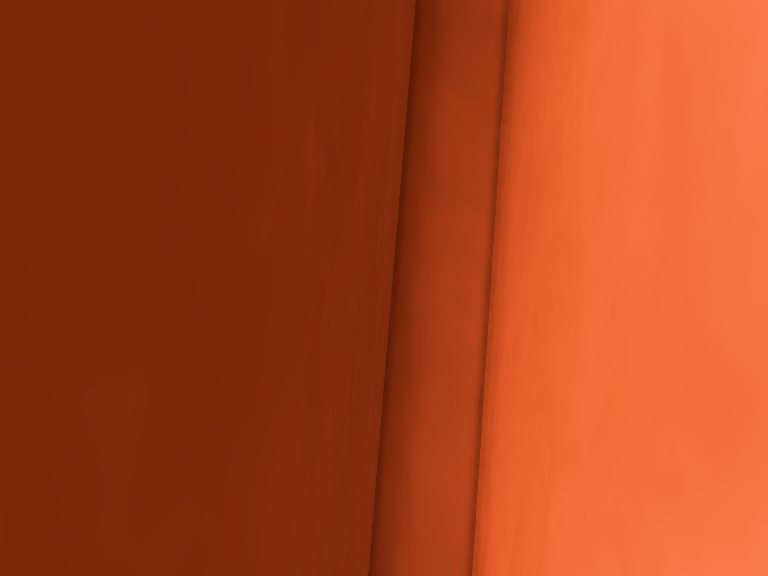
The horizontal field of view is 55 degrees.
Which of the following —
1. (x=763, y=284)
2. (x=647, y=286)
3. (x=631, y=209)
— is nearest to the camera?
(x=763, y=284)

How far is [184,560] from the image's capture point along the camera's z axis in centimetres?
18.7

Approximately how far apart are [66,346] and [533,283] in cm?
193.7

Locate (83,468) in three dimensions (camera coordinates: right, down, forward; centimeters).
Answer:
(-5.0, 3.0, 12.1)

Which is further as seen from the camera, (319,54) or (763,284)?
(763,284)

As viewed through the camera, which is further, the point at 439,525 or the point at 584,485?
the point at 439,525

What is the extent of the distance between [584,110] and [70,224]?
5.107ft

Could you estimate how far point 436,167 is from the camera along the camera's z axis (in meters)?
3.053

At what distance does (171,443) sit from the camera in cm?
16.8

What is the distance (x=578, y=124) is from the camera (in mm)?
1594

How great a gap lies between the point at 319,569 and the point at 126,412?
499 mm

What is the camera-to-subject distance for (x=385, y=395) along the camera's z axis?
2.929m

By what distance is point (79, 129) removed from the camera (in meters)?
0.109

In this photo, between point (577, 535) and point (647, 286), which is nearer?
point (647, 286)

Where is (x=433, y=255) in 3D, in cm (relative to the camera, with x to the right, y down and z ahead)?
(20.3, -13.3, 300.3)

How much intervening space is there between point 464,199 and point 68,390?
2969 millimetres

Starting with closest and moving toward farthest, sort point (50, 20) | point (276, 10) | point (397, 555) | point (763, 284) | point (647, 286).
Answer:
point (50, 20), point (276, 10), point (763, 284), point (647, 286), point (397, 555)

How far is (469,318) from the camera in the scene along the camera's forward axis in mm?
2965

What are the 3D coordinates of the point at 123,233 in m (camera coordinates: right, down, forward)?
(-0.046, -0.010, 0.130)

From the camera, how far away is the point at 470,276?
9.804 feet

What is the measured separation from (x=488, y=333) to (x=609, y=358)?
1709 mm

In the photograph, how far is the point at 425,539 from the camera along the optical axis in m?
2.851

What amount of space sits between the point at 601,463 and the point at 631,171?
1.582ft
